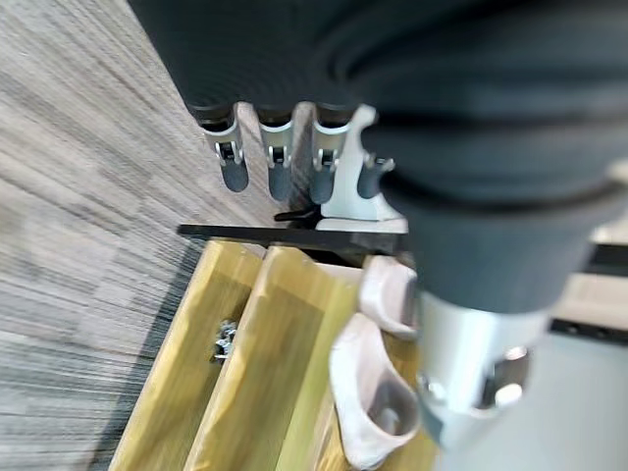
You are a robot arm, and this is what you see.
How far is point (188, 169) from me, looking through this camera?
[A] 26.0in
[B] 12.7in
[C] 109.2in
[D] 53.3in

[A]

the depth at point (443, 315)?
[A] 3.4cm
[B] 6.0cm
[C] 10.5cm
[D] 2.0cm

[B]

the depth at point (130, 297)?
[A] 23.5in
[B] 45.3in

[A]

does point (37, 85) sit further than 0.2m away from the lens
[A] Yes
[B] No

[A]

